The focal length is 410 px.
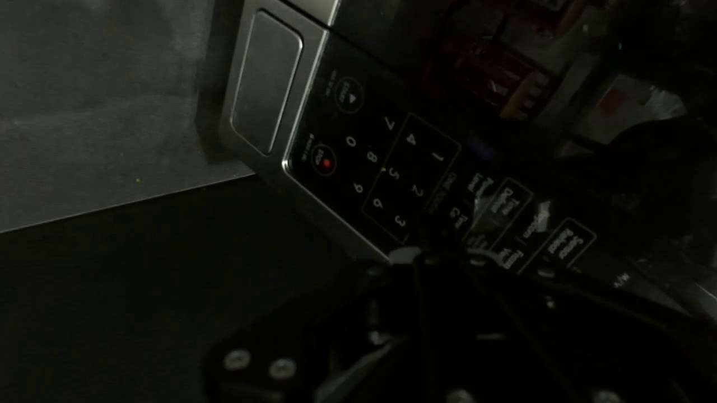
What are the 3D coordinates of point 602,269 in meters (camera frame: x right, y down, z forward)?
(0.089, 0.025, 0.149)

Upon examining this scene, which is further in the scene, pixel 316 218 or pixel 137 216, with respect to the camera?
pixel 137 216

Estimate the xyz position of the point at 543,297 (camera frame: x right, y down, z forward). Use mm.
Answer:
(46, 24, 103)

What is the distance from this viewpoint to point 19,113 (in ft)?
0.641

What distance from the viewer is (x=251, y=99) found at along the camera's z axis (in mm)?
240

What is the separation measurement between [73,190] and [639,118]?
28.5cm

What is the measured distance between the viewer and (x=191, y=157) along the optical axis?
0.992 feet

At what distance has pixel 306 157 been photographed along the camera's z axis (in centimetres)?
22.9

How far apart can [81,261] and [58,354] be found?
58mm

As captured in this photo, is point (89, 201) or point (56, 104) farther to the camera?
point (89, 201)

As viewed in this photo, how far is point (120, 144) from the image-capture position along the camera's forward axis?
9.82 inches

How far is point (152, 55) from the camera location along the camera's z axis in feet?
0.747

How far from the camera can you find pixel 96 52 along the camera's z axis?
204 millimetres

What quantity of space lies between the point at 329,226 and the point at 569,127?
12.8cm

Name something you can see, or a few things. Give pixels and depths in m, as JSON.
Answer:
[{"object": "large silver push plate", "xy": [266, 84], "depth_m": 0.229}, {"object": "stop button", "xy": [322, 161], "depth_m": 0.221}, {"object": "start button", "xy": [349, 94], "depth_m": 0.201}]

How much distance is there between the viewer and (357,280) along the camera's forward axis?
0.114 m

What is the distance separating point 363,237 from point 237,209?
0.154 metres

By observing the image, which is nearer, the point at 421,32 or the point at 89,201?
the point at 421,32
